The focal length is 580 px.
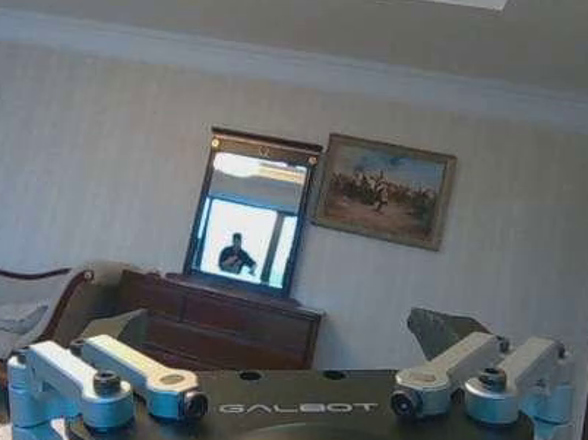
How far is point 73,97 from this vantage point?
3.903 m

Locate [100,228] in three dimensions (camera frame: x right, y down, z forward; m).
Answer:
(-1.301, 0.059, 3.789)

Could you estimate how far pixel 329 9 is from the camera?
3098 mm

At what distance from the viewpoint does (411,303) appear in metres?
3.551

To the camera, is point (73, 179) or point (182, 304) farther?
point (73, 179)

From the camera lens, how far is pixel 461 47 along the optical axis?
3.265m

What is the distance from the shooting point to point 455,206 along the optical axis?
3625 millimetres

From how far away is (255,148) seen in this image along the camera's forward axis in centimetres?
372.8

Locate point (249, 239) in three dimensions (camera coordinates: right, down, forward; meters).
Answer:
(-0.288, 0.118, 3.677)

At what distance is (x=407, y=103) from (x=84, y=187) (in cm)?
221.9

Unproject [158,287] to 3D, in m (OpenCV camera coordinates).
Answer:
(-0.768, 0.380, 3.242)

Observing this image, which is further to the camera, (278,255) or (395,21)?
(278,255)

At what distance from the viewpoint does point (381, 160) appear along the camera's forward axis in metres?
3.685

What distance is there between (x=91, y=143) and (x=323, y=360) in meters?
2.107

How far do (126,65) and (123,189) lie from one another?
2.889 feet

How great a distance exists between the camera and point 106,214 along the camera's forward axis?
379.4cm

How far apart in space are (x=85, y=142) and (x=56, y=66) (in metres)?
0.621

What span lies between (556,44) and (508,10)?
425 millimetres

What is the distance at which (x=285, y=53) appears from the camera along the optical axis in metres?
3.781

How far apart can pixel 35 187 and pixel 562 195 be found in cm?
340.7
